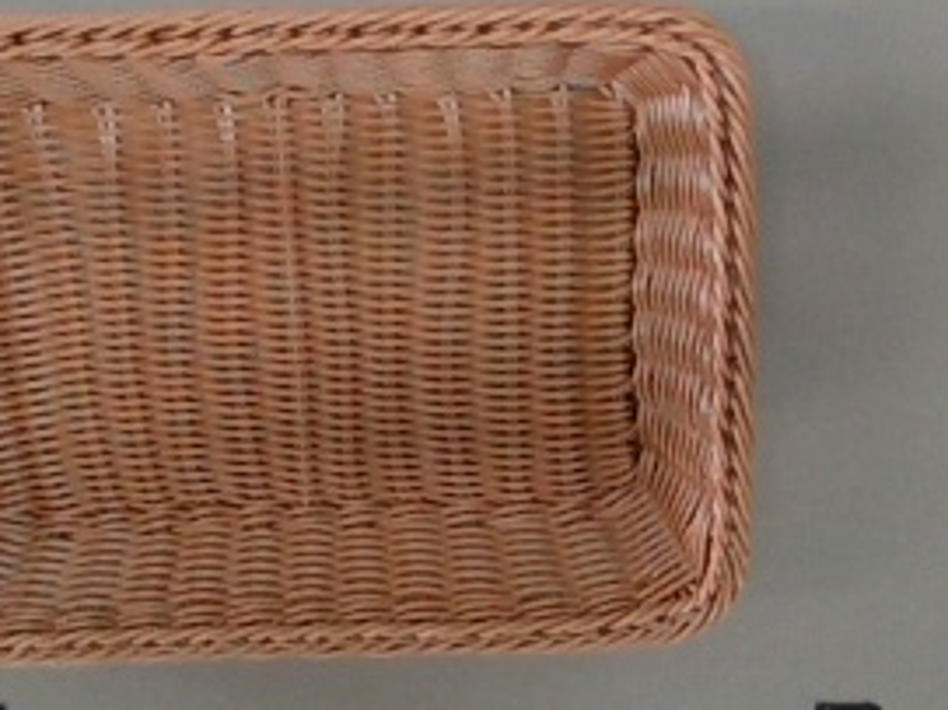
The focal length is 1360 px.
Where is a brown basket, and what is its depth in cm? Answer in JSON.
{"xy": [215, 330], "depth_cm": 53.9}
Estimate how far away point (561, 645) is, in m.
0.51
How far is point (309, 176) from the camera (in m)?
0.52
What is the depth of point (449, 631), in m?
0.51
